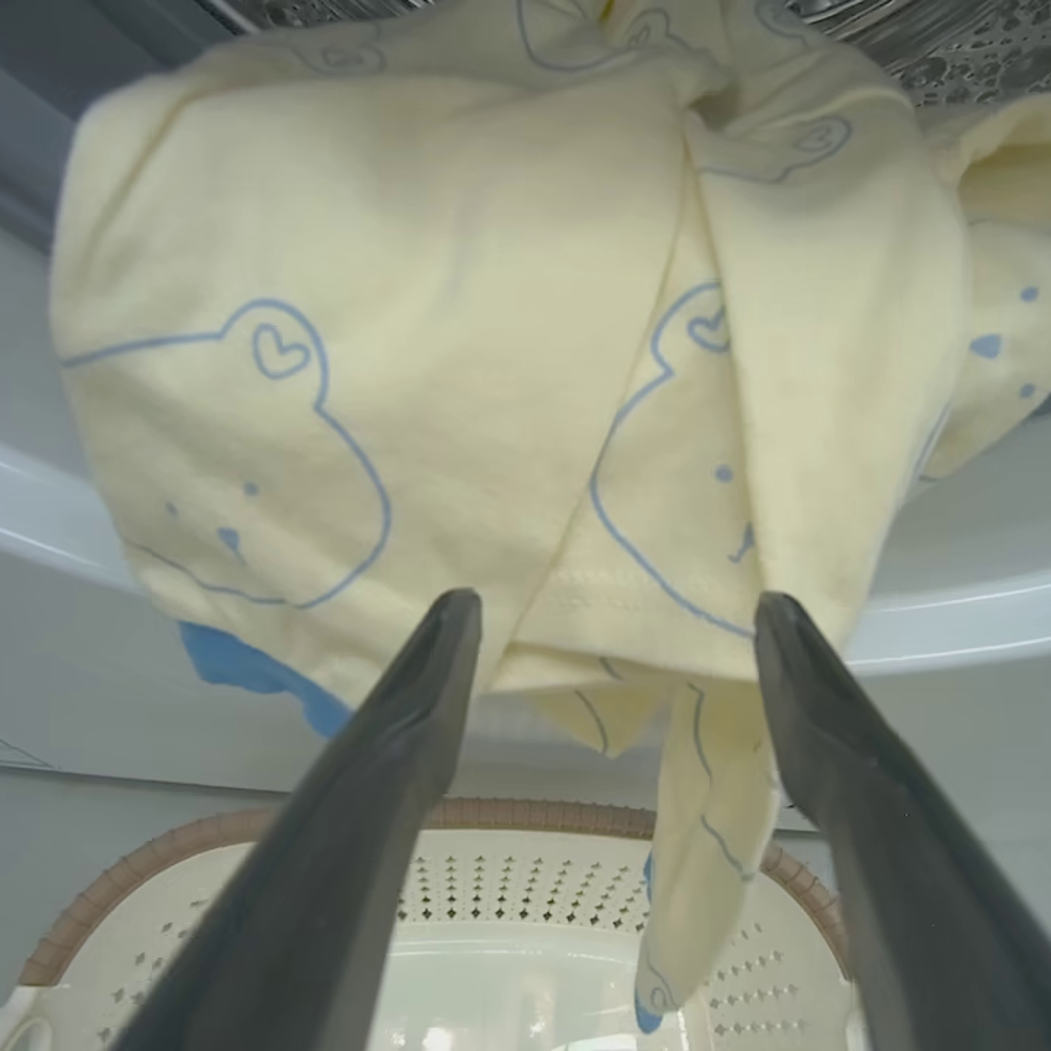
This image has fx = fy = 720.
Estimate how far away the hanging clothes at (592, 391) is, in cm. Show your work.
True span ≈ 15.0 cm
Edge pixels: (107, 96), (876, 564)
Apparent span = √((876 - 107)² + (564 - 96)²) = 900 px
Depth = focal length · true span / apparent span = 720 · 15.0 / 900 = 12.0 cm
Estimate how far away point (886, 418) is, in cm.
13.1
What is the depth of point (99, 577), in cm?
18.5
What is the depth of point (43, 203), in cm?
11.6
